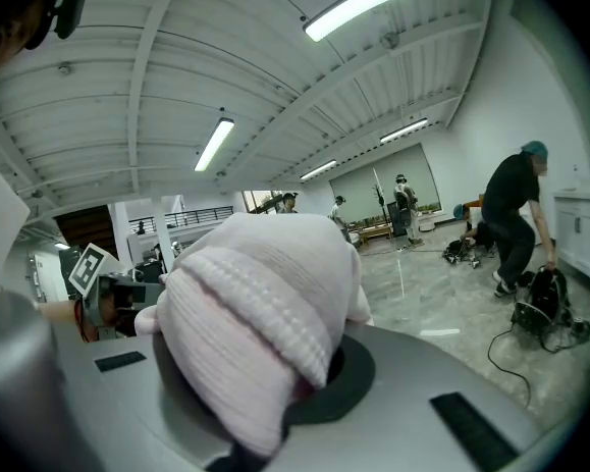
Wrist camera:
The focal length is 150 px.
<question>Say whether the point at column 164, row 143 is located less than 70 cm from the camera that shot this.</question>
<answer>No.</answer>
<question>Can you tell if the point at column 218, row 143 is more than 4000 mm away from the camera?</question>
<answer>No.</answer>
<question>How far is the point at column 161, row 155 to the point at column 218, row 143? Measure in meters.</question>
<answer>Roughly 1.064 m.</answer>
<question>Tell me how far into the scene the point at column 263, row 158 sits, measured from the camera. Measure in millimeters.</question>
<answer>Looks like 3207 mm.</answer>
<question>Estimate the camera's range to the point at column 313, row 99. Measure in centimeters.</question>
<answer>About 160.0 cm.</answer>
